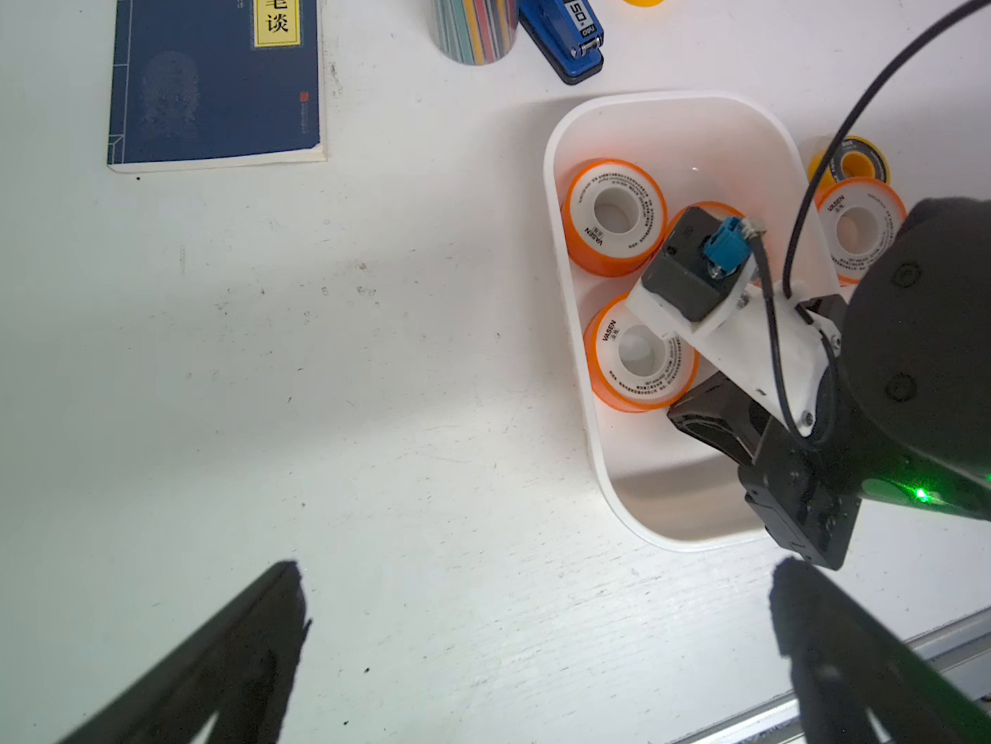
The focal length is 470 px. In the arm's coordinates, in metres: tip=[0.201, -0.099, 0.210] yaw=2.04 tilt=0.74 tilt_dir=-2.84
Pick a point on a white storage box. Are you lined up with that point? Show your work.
White storage box: pixel (716, 149)
Going straight down, the gripper lands at: (504, 497)
Offset right in the picture ≈ 0.145 m
Offset up in the picture ≈ 0.220 m
Picture right, in the arm's axes = (cos(yaw), sin(yaw)) = (cos(2.04), sin(2.04)) = (-0.452, 0.892)
Picture up, in the arm's axes = (-sin(yaw), cos(yaw)) = (-0.892, -0.452)
Move = offset right × picture right + offset up × picture up = 0.145 × (-0.452, 0.892) + 0.220 × (-0.892, -0.452) = (-0.262, 0.030) m
Goal = tip + move = (0.201, -0.099) + (-0.262, 0.030) = (-0.061, -0.069) m
Length of the move = √((-0.262)² + 0.030²) = 0.264 m
Lined up (within 0.02 m)? 0.264 ≥ 0.02, so no
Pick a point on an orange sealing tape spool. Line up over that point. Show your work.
Orange sealing tape spool: pixel (613, 210)
Going straight down, the gripper lands at: (504, 497)
Offset right in the picture ≈ 0.069 m
Offset up in the picture ≈ 0.174 m
Picture right, in the arm's axes = (cos(yaw), sin(yaw)) = (cos(2.04), sin(2.04)) = (-0.452, 0.892)
Picture up, in the arm's axes = (-sin(yaw), cos(yaw)) = (-0.892, -0.452)
Move = offset right × picture right + offset up × picture up = 0.069 × (-0.452, 0.892) + 0.174 × (-0.892, -0.452) = (-0.186, -0.017) m
Goal = tip + move = (0.201, -0.099) + (-0.186, -0.017) = (0.015, -0.116) m
Length of the move = √((-0.186)² + (-0.017)²) = 0.187 m
Already lined up (within 0.02 m)? 0.187 ≥ 0.02, so no
